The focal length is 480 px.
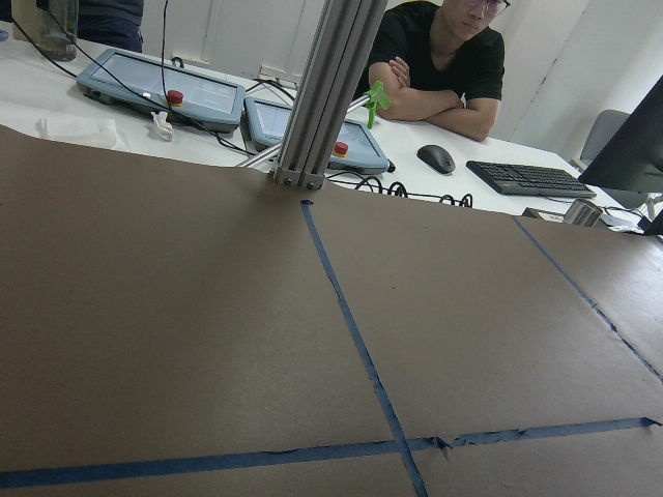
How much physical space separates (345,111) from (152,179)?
24.3 centimetres

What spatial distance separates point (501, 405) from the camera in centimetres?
45.2

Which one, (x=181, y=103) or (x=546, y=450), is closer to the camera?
(x=546, y=450)

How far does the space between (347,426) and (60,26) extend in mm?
955

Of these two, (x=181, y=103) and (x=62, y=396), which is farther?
(x=181, y=103)

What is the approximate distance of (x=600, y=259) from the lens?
815 mm

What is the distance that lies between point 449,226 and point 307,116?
276mm

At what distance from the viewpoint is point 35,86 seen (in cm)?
83.9

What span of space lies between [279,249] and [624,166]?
87.1 centimetres

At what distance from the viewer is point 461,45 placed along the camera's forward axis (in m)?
1.44

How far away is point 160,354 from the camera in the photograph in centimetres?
36.9

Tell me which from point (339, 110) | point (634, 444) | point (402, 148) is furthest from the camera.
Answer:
point (402, 148)

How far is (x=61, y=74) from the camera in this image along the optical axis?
90.6cm

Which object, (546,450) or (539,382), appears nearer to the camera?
(546,450)

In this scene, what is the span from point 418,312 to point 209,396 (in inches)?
9.91

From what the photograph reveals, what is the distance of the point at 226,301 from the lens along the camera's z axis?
438 mm

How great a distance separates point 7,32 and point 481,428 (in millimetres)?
1097

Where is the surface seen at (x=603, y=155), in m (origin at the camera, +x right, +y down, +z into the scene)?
(0.555, -0.195, 0.983)

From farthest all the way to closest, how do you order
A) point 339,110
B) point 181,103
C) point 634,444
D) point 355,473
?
1. point 181,103
2. point 339,110
3. point 634,444
4. point 355,473

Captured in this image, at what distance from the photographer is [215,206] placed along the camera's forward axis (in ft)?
1.81

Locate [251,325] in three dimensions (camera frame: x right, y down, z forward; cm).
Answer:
(-7.1, 6.6, 42.5)

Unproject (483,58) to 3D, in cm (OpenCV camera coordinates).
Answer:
(45.9, -58.5, 146.1)

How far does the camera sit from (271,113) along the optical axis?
103.2cm
